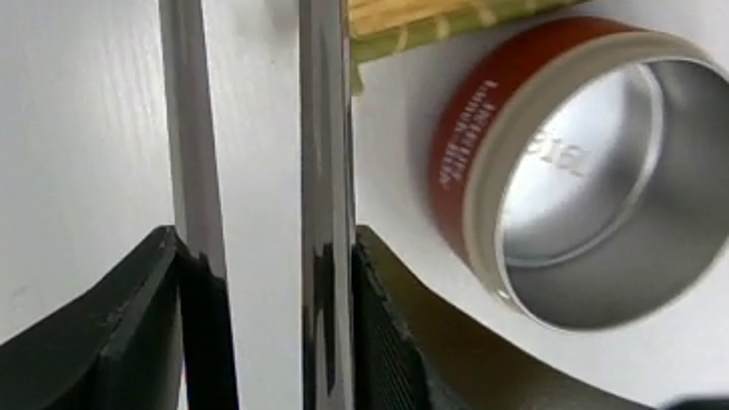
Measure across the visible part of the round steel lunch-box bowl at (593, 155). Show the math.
Actual size ~ 12.1 cm
Opposite edges: (485, 58), (701, 274)
Apparent size = sqrt((701 - 485)**2 + (274 - 58)**2) = 305 px
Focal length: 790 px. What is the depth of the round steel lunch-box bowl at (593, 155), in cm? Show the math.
Depth = focal length * actual size / apparent size = 790 * 12.1 / 305 = 31.3 cm
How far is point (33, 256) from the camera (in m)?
0.283
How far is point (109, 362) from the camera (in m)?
0.085
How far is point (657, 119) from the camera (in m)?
0.322
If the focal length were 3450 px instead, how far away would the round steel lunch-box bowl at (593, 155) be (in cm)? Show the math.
Depth = focal length * actual size / apparent size = 3450 * 12.1 / 305 = 136.9 cm
